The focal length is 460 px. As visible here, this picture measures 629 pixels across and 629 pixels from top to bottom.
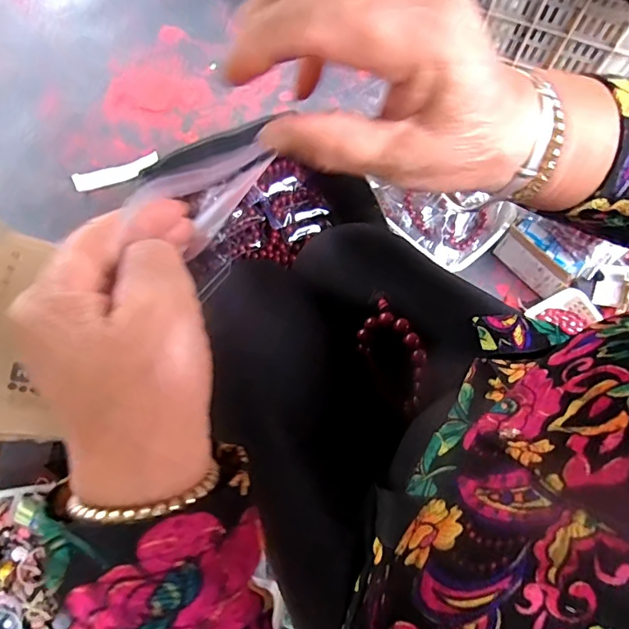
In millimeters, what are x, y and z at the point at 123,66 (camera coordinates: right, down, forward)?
(-430, -557, 1032)

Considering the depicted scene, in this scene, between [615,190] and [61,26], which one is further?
[61,26]

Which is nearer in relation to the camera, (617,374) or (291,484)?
(617,374)

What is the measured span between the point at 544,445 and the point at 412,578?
3.27 inches

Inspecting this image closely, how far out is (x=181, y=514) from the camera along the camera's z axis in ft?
0.49

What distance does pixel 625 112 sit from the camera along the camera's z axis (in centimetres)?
20.9

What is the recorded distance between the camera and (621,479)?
174 millimetres

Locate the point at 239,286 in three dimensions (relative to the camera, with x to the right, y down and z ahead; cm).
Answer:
(-6.9, -2.5, 41.9)

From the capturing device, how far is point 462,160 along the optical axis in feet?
0.58

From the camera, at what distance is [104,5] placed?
1.17 m

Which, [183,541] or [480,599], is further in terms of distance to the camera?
[480,599]

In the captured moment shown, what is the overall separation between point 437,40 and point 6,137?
106.0 cm

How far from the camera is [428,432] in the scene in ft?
1.18

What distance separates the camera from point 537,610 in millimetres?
161

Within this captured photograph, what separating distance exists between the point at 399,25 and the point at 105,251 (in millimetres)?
128

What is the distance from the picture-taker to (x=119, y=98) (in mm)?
1014

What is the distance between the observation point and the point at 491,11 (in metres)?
0.87

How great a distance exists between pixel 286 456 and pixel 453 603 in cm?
21.6

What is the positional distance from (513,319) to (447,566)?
0.26m

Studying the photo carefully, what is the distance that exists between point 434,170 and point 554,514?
144 mm

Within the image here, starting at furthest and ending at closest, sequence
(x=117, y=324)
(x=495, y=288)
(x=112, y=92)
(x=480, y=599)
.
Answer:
(x=112, y=92), (x=495, y=288), (x=480, y=599), (x=117, y=324)

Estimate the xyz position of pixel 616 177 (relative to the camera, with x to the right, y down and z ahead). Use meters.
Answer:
(0.141, -0.064, 0.214)

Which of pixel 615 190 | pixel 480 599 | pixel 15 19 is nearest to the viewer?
pixel 480 599
